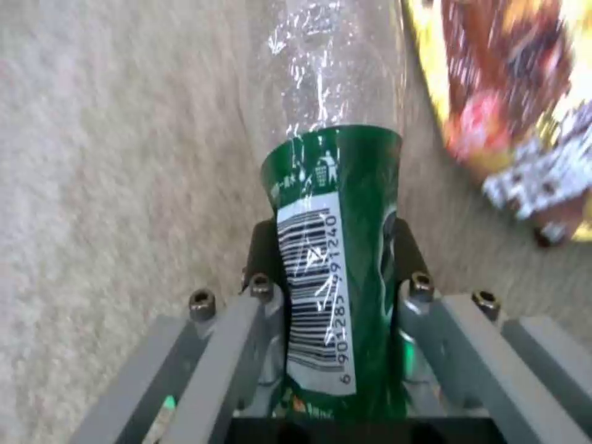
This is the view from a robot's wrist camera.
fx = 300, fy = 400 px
Tell me the distance between the snack wrapper near [512, 105] and point [182, 287].
[a] 0.157 m
[b] 0.074 m
[c] 0.035 m
=> a
Work out how far the bottle near [337, 203] is from point [290, 118].
[a] 0.007 m
[b] 0.004 m
[c] 0.013 m
[d] 0.025 m
=> d
In terms of distance from the camera, does the snack wrapper near [512, 105] exceed the bottle near [337, 203]?
[a] No
[b] Yes
=> b
Which is farther out, point [261, 267] or point [189, 70]?
[a] point [189, 70]
[b] point [261, 267]
=> a
